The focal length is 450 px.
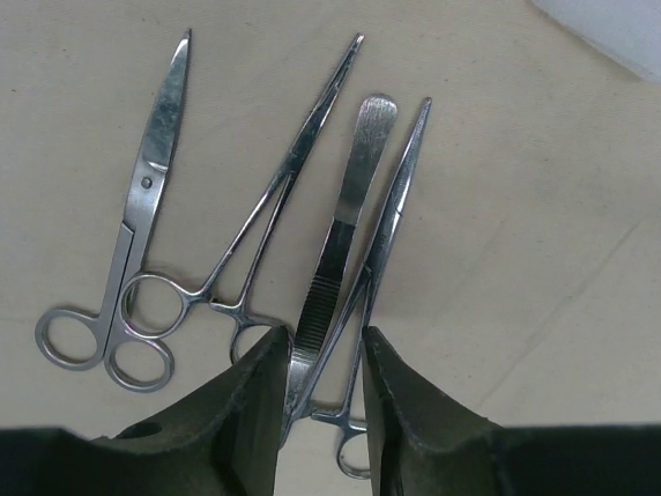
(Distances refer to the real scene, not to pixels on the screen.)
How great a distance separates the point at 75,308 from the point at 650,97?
204 millimetres

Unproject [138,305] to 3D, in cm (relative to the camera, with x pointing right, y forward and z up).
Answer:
(-7.1, 16.9, -2.1)

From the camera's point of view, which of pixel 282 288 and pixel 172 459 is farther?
pixel 282 288

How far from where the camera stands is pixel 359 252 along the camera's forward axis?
153 mm

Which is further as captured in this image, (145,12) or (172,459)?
(145,12)

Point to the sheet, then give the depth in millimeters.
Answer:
(528,231), 145 millimeters

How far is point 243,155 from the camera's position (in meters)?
0.143

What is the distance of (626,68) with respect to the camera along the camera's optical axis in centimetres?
12.2

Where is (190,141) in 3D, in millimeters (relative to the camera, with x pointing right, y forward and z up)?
(-44, 143, 33)

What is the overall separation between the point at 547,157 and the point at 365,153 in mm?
55

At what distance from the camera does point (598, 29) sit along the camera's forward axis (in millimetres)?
119

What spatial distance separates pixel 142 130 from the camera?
0.467 feet

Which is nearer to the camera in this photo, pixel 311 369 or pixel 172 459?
pixel 172 459

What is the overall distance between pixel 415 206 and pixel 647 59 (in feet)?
0.248

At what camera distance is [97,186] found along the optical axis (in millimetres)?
152

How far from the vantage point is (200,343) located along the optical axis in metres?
0.174

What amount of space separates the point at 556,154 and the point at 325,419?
0.132 meters

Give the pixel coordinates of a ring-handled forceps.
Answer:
[268,207]

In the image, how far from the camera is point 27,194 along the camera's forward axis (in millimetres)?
155
